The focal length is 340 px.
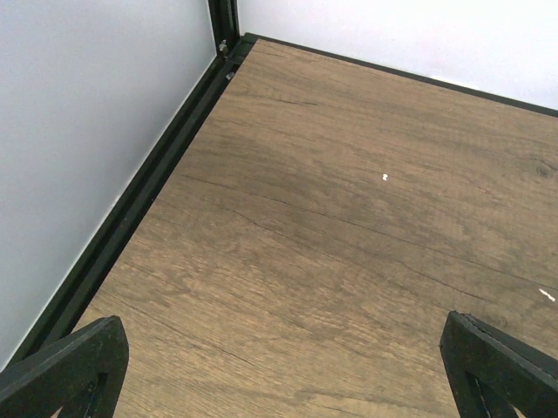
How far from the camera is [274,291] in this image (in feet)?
1.001

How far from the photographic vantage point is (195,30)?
45.2 centimetres

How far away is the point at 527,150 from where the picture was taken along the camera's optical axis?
387mm

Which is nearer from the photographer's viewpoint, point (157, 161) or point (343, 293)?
point (343, 293)

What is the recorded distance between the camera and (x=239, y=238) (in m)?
0.329

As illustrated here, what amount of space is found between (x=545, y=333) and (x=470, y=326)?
287 mm

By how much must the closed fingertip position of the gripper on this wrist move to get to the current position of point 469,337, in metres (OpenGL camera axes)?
(0.044, 0.004, 0.014)

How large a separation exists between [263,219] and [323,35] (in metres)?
0.294

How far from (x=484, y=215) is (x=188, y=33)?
1.356 ft

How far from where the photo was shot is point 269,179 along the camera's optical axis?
0.361 meters

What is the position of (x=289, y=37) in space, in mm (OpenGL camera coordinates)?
(9, 252, -491)

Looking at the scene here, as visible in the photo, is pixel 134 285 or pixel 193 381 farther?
pixel 134 285

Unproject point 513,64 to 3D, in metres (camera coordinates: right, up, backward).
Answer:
(0.281, 0.180, -0.412)

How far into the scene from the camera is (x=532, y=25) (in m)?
0.372

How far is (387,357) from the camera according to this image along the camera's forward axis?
11.03 inches

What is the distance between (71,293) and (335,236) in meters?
0.269

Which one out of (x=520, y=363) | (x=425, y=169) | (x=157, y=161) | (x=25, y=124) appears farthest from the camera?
(x=157, y=161)

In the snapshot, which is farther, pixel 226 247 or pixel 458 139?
pixel 458 139

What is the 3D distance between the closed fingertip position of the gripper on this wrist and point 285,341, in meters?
0.203

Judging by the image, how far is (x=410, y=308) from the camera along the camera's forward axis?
29.9 cm

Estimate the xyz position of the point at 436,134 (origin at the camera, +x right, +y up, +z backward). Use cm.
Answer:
(17.9, 9.0, -39.5)

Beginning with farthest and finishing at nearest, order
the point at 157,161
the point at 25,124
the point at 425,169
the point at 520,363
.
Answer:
the point at 157,161
the point at 425,169
the point at 25,124
the point at 520,363

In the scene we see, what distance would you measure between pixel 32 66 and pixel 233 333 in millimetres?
263

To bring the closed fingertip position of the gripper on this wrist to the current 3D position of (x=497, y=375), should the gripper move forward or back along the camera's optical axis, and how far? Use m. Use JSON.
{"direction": "back", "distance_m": 0.024}

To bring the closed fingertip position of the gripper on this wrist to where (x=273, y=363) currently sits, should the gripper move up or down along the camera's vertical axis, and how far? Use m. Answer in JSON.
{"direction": "down", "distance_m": 0.088}

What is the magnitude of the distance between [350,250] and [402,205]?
75mm

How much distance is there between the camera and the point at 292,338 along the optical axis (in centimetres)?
28.6
